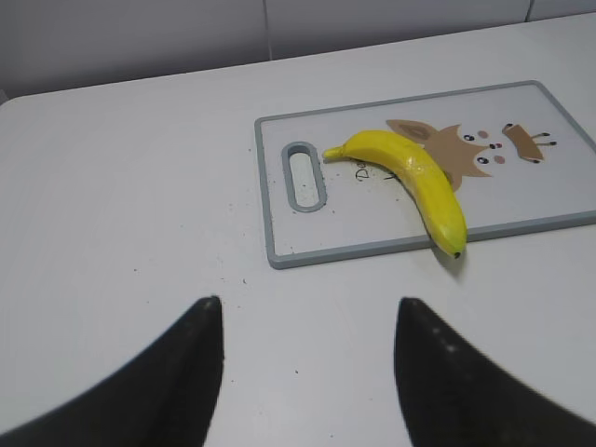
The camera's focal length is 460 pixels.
- I want to know how far the board @ (335, 228) is from the camera. Round it.
- About 18 inches.
- I want to know how far the spot at pixel (532, 70) is from the camera. Round it.
- About 24 inches.
- I want to know how far the spot at pixel (264, 241) is from the camera. Round it.
- About 18 inches.
- I want to know how far the spot at pixel (244, 232) is from the camera. Round it.
- About 18 inches.
- I want to know how far the spot at pixel (512, 331) is from the camera. Round it.
- About 15 inches.
- I want to know how far the spot at pixel (418, 242) is from the camera. Round it.
- About 17 inches.
